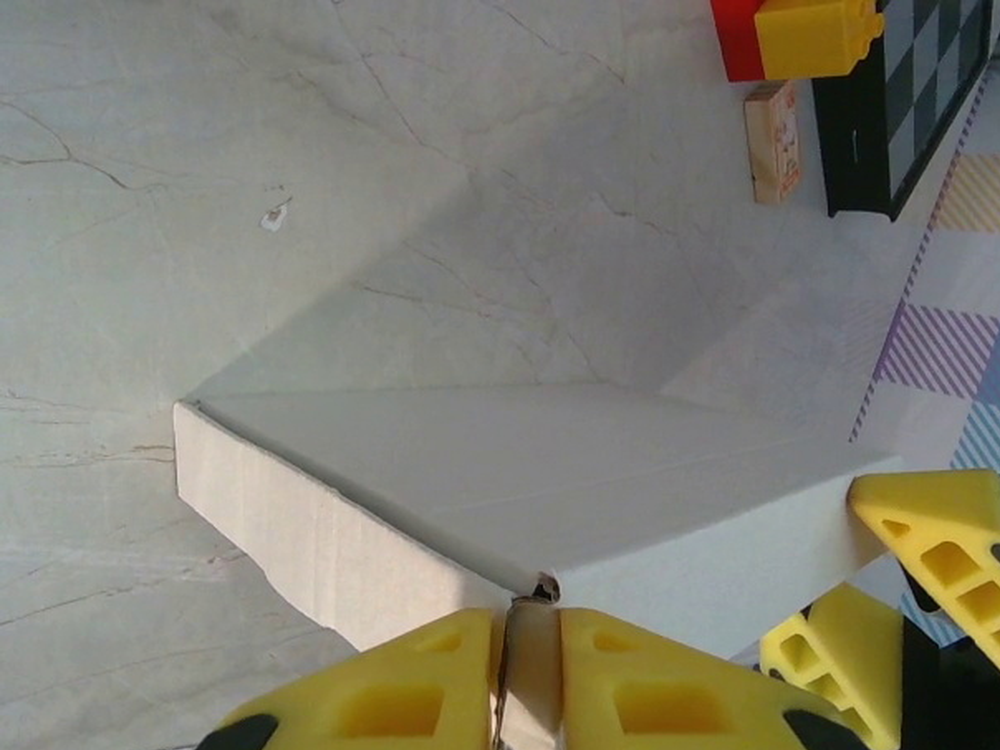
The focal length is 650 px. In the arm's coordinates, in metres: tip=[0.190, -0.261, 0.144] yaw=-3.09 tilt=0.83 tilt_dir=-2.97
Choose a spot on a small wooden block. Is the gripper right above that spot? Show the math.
Small wooden block: pixel (770, 106)
Going straight down, the gripper lands at: (398, 564)
Gap right in the picture ≈ 0.296 m
Gap up in the picture ≈ 0.086 m
Picture right, in the arm's axes = (cos(yaw), sin(yaw)) = (cos(-3.09), sin(-3.09)) = (-0.999, -0.052)
Picture up, in the arm's axes = (-sin(yaw), cos(yaw)) = (0.052, -0.999)
Move = gap right * picture right + gap up * picture up = 0.296 * (-0.999, -0.052) + 0.086 * (0.052, -0.999) = (-0.291, -0.101) m
New position = tip + move = (0.190, -0.261) + (-0.291, -0.101) = (-0.101, -0.362) m
Distance to move = sqrt((-0.291)^2 + (-0.101)^2) = 0.308 m
Lined up (within 0.02 m)? 0.308 >= 0.02, so no
